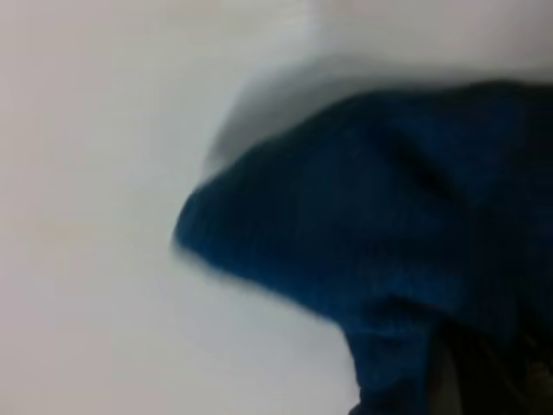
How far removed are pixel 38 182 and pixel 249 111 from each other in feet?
0.22

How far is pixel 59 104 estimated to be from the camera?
0.430ft

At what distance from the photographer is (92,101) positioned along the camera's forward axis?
0.423 feet

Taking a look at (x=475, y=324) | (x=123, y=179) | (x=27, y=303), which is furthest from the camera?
(x=27, y=303)

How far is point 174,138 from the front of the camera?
13.2cm

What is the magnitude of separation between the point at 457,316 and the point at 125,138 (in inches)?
3.57

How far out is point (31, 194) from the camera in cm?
15.1

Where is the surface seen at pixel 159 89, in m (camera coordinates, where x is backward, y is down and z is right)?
(-0.124, -0.029, -0.026)

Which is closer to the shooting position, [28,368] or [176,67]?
[176,67]

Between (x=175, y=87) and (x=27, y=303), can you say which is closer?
(x=175, y=87)

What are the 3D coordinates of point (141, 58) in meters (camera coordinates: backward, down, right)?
(-0.120, -0.035, -0.030)

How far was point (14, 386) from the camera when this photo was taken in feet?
0.71

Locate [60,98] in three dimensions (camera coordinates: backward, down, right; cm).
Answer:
(-13.0, -2.8, -5.2)

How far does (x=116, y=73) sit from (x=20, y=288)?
3.65 inches

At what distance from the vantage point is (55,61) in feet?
0.41

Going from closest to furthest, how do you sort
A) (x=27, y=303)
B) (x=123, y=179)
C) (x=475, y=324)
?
(x=475, y=324), (x=123, y=179), (x=27, y=303)

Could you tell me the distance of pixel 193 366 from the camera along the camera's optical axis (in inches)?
7.44

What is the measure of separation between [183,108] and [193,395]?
12.0 cm

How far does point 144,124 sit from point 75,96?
0.058ft

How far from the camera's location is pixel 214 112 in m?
0.13

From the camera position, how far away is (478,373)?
0.10 meters

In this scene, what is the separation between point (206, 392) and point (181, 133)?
0.359 ft

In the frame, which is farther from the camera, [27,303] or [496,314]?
[27,303]
